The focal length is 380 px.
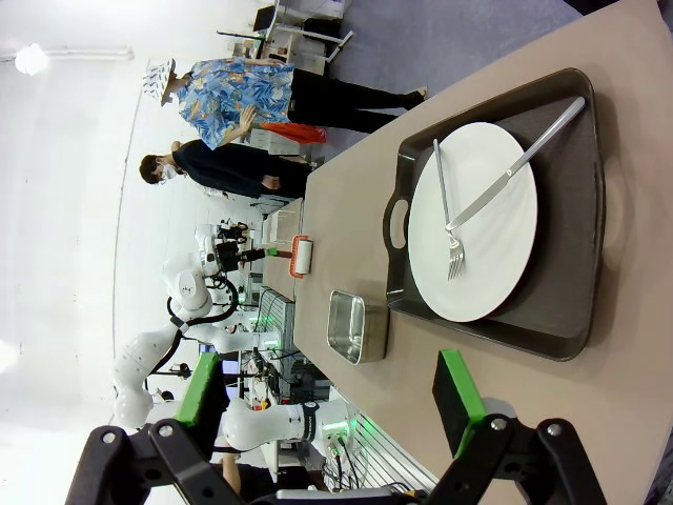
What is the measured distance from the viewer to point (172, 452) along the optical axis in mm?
82

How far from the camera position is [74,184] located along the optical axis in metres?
3.917

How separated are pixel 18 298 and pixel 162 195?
7.890 feet

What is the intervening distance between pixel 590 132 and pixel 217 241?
104.3cm

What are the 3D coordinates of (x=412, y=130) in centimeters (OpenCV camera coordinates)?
(13.8, -23.7, 66.4)

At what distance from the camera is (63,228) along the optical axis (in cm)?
387.8

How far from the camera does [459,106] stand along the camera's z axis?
1.750 feet

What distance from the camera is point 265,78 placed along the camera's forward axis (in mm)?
1886

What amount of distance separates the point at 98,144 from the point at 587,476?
523.5 centimetres

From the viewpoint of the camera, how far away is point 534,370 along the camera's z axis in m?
0.369

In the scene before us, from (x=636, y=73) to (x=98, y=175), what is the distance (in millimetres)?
5092

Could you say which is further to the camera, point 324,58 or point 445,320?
point 324,58

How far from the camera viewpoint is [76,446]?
151.01 inches

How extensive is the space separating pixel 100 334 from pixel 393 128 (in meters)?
4.708

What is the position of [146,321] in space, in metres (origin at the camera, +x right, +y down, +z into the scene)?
(-2.384, 0.762, 4.323)

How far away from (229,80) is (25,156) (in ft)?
12.731

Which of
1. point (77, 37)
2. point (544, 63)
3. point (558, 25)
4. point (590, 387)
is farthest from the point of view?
point (77, 37)

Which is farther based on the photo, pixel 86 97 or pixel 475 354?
pixel 86 97

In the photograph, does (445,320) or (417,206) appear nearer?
(445,320)

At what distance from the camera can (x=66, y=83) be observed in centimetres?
375.1

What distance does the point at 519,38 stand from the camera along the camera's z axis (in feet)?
4.599

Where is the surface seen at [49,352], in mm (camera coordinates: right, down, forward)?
(-3676, 1183, 3790)

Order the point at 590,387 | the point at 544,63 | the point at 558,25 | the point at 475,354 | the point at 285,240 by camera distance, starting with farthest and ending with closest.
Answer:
the point at 285,240, the point at 558,25, the point at 475,354, the point at 544,63, the point at 590,387
